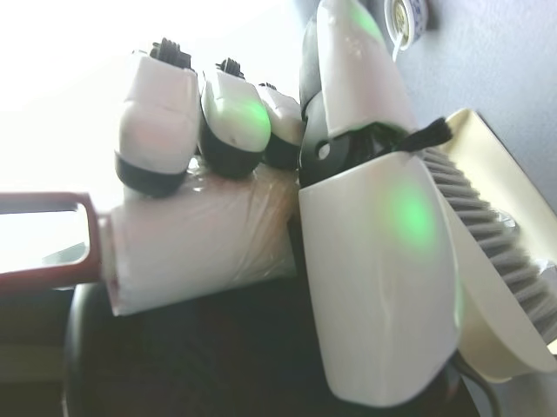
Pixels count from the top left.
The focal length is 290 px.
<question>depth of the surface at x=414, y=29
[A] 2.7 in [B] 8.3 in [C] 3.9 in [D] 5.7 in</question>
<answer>B</answer>
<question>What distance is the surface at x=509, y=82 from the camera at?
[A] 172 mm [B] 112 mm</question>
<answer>A</answer>
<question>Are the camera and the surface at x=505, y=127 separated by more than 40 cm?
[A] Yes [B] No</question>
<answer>B</answer>
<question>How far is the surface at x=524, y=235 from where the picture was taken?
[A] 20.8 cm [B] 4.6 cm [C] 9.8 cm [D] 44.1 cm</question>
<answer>A</answer>
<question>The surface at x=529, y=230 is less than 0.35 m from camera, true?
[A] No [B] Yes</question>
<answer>B</answer>
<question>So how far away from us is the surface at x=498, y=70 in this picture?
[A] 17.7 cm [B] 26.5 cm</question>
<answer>A</answer>
